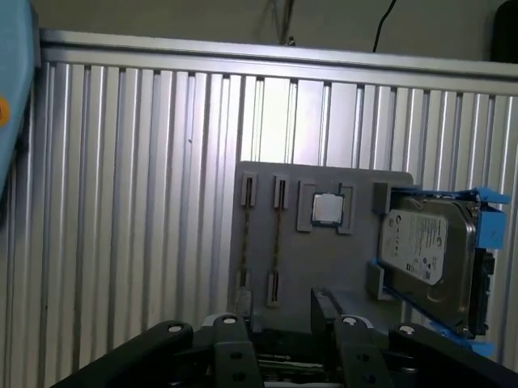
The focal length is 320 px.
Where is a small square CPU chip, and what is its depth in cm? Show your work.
Location: (328, 208)
Opposite edges: (326, 223), (329, 193)
Apparent span = sqrt((329 - 326)^2 + (223 - 193)^2) = 30 px
True span ≈ 3.4 cm
Distance from the camera = focal length * true span / apparent span = 320 * 3.4 / 30 = 36.3 cm
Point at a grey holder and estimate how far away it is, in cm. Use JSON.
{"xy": [324, 182], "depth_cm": 36.5}
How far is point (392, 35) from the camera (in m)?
1.003
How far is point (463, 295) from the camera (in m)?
0.230
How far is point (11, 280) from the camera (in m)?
0.375
